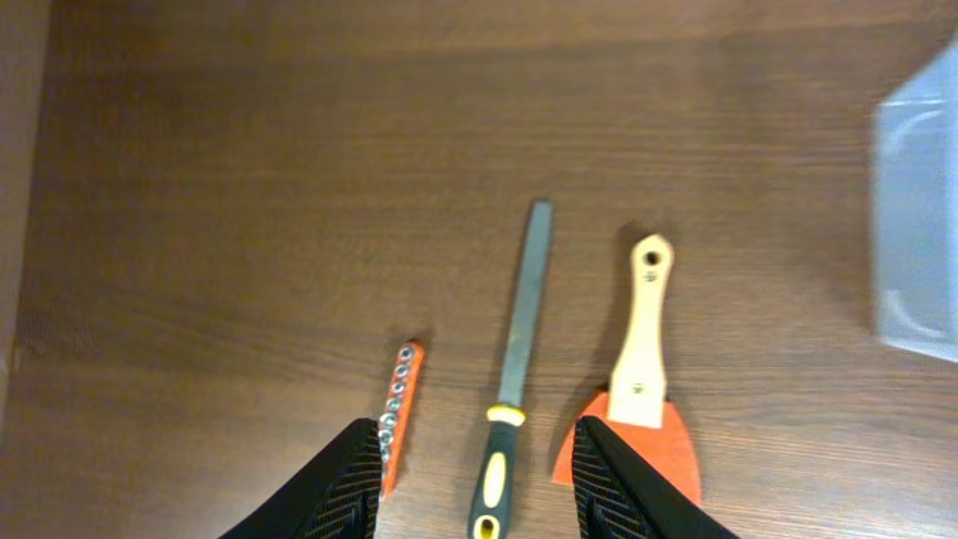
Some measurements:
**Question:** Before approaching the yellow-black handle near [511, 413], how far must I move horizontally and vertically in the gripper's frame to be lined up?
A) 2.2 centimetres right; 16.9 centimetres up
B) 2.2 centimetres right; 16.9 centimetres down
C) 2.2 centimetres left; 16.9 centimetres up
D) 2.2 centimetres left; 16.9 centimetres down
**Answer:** B

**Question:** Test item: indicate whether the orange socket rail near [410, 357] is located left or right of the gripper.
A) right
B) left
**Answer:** B

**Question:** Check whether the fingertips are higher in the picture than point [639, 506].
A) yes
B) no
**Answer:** A

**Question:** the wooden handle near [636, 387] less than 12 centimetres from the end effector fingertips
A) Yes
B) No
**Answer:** B

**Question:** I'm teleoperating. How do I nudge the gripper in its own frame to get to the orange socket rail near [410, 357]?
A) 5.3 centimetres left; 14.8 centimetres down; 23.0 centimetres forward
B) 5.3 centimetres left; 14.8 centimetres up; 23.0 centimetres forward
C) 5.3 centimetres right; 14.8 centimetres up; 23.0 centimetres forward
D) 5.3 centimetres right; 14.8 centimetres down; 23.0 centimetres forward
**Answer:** A

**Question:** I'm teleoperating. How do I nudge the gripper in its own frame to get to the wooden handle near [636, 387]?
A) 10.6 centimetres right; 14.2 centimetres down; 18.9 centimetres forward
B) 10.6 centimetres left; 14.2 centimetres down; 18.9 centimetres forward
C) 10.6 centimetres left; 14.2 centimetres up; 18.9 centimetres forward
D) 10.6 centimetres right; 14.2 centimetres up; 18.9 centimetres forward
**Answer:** A

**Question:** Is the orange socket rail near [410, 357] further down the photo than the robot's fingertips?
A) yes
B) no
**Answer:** B

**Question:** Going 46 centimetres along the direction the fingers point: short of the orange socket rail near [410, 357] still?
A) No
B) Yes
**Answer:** A

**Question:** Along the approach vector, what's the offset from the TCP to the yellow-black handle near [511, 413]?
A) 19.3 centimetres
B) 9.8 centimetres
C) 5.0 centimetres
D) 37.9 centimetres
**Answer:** A

